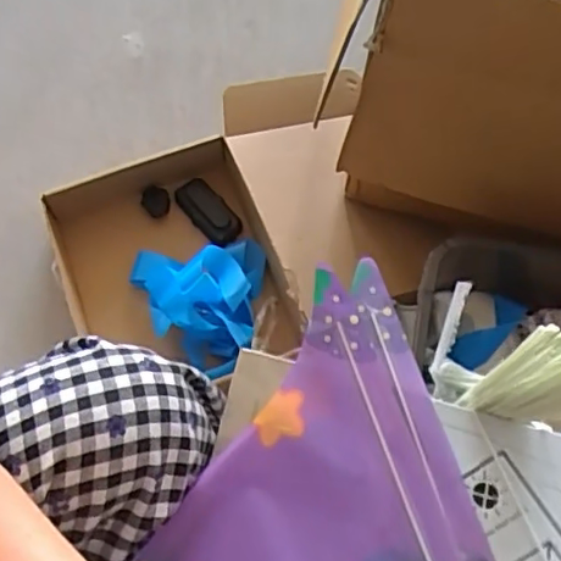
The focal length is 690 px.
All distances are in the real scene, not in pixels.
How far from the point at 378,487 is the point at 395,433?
3.2 cm

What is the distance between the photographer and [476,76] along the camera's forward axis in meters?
0.66

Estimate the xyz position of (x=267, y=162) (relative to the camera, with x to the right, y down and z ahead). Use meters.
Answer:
(-0.018, -0.163, 0.939)

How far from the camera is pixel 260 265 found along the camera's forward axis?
936mm

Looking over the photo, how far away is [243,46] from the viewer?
1.08m

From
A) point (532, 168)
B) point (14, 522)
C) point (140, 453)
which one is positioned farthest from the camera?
point (532, 168)

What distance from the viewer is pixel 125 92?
104.8cm

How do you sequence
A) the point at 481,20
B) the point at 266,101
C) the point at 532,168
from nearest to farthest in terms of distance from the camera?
1. the point at 481,20
2. the point at 532,168
3. the point at 266,101

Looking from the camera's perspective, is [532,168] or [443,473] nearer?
[443,473]

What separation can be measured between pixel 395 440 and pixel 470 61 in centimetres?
38.8

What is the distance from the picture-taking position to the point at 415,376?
0.44 metres

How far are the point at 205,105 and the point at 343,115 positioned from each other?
0.699ft

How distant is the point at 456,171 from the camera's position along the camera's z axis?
2.552 ft

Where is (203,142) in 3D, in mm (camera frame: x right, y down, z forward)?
(-107, -191, 927)

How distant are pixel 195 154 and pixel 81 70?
0.29 metres

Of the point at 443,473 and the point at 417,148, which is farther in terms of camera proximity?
the point at 417,148

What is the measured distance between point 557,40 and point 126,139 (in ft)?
2.07

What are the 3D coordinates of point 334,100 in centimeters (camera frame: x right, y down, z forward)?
(7.9, -26.5, 100.1)

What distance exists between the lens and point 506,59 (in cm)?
63.3

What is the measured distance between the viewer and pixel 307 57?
1078 millimetres

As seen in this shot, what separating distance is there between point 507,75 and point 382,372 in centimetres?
36.4

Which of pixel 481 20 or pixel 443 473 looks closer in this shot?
pixel 443 473

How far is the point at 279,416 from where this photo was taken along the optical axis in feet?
1.38
